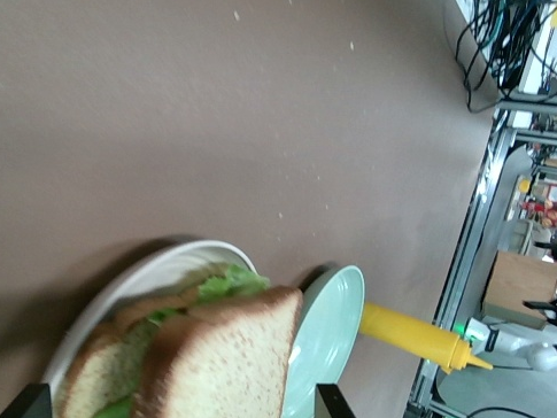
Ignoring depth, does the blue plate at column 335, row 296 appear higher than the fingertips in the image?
yes

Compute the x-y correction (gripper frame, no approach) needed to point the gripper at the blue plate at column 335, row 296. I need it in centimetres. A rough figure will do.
16 right; 6 down

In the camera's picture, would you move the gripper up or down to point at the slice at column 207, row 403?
down

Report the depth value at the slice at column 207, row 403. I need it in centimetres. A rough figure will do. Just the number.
21

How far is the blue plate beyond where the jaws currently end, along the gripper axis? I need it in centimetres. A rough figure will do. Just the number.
38

